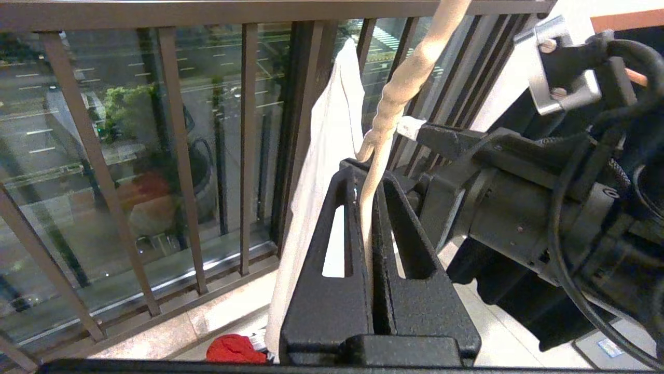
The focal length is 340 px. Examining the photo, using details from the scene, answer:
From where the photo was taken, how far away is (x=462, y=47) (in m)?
0.994

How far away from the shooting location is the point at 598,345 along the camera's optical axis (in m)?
1.375

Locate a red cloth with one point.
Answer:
[234, 348]

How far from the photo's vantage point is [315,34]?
2.011ft

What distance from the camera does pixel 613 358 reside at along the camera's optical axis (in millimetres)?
1335

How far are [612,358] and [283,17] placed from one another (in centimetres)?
173.2

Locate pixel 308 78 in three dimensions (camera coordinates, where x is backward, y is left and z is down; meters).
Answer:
(-0.670, 0.049, -0.218)

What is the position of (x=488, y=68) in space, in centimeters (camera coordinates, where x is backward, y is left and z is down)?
(-115.4, -53.3, -41.1)

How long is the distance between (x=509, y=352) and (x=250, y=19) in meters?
1.543

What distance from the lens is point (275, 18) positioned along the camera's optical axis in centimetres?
53.4

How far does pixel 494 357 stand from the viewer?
1355 millimetres

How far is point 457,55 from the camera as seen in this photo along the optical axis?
101.2 centimetres

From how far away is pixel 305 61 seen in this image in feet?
2.144
